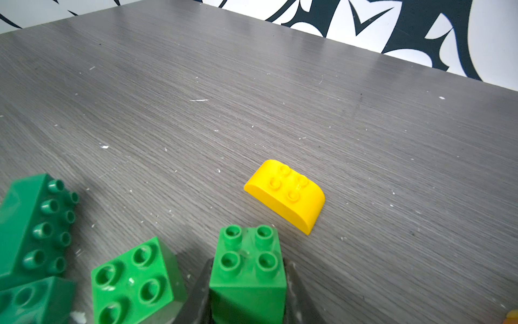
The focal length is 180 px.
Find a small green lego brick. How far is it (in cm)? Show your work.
Position in the image: (247, 285)
Opposite edges: (211, 274), (285, 274)
Span in pixels = 285 − 211 = 74 px
True span ≈ 3.0 cm
Distance from the camera = focal length × true span ÷ span in pixels = 180 × 3.0 ÷ 74 = 7.3 cm
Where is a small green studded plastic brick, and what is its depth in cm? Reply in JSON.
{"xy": [36, 208], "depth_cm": 11.2}
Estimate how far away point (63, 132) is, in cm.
19.5
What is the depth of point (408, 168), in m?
0.182
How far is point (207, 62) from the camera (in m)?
0.308
